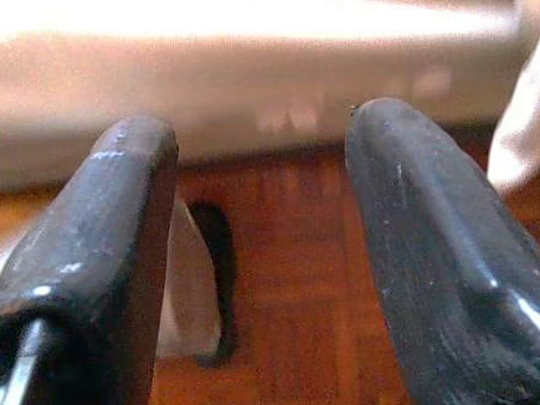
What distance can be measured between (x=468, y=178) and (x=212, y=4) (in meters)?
0.175

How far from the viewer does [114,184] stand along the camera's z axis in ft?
0.214

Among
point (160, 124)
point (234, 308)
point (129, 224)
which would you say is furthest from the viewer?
point (234, 308)

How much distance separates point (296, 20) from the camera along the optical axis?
22.4 cm

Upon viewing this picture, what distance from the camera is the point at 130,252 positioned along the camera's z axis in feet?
0.196

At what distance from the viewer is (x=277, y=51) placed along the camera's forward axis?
233 millimetres

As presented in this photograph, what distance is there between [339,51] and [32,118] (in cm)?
15.4

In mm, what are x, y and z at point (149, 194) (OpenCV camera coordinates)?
(-17, -1, 68)

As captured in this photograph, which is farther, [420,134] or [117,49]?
[117,49]

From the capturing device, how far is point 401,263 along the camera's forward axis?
0.240 feet

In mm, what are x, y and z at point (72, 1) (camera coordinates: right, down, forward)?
(-85, -86, 207)

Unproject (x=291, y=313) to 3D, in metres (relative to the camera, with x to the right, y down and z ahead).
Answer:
(0.028, 0.156, 0.705)

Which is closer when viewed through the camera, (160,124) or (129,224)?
(129,224)

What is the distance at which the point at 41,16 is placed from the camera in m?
0.208

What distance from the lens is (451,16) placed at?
222mm

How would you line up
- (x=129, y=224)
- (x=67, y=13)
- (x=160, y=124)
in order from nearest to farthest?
(x=129, y=224) < (x=160, y=124) < (x=67, y=13)

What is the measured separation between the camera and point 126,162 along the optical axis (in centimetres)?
7.0

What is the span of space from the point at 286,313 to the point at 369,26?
0.534 meters

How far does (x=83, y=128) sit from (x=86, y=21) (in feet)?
0.189

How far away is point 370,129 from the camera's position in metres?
0.084

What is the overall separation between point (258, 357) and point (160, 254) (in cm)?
66.9

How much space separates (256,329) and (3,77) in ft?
1.804

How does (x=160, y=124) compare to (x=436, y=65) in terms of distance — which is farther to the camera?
(x=436, y=65)
